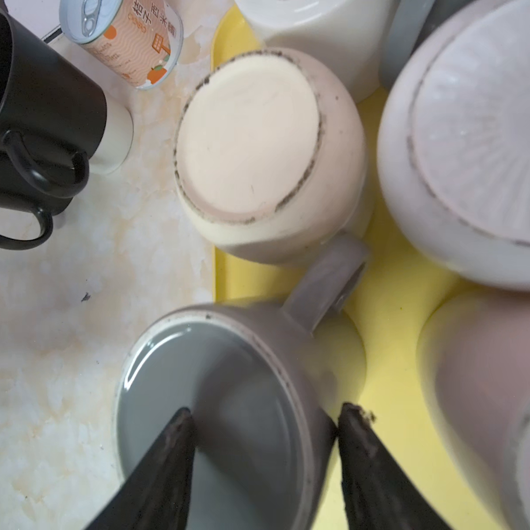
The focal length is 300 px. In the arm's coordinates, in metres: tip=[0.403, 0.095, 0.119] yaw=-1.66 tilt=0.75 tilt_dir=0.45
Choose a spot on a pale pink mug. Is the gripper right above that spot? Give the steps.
Pale pink mug: pixel (495, 367)
Spot straight below the gripper: (261, 420)
Gap right in the picture: about 0.066 m
Gap up in the picture: about 0.017 m
Picture right, in the arm's axes = (cos(yaw), sin(yaw)) = (cos(-1.66), sin(-1.66)) = (-0.089, -0.996)
Picture up, in the arm's axes = (-sin(yaw), cos(yaw)) = (0.996, -0.089)
Move = gap right * picture right + gap up * picture up = 0.066 * (-0.089, -0.996) + 0.017 * (0.996, -0.089) = (0.011, -0.067) m
Goal = tip + move = (0.403, 0.095) + (0.011, -0.067) = (0.414, 0.028) m
Length of the move = sqrt(0.011^2 + (-0.067)^2) = 0.068 m
Lined up (within 0.02 m)? 0.068 >= 0.02, so no
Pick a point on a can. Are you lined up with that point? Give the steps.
Can: pixel (132, 41)
Spot straight below the gripper: (261, 420)
Gap right in the picture: about -0.137 m
Gap up in the picture: about 0.225 m
Picture right, in the arm's axes = (cos(yaw), sin(yaw)) = (cos(-1.66), sin(-1.66)) = (-0.089, -0.996)
Picture up, in the arm's axes = (-sin(yaw), cos(yaw)) = (0.996, -0.089)
Move = gap right * picture right + gap up * picture up = -0.137 * (-0.089, -0.996) + 0.225 * (0.996, -0.089) = (0.236, 0.116) m
Goal = tip + move = (0.403, 0.095) + (0.236, 0.116) = (0.639, 0.211) m
Length of the move = sqrt(0.236^2 + 0.116^2) = 0.263 m
Lined up (within 0.02 m)? 0.263 >= 0.02, so no
